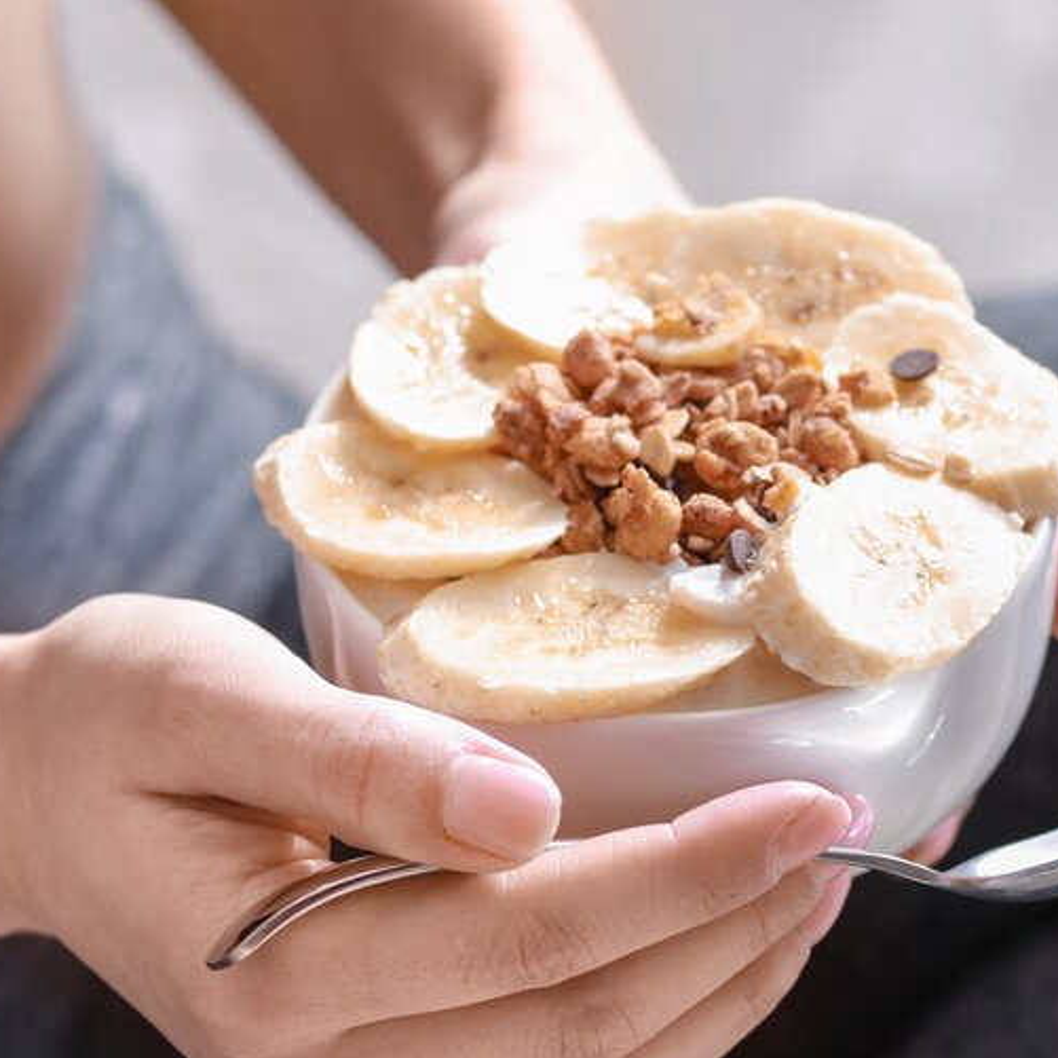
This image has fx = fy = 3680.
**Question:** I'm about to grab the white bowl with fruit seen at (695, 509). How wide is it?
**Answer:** 12 centimetres

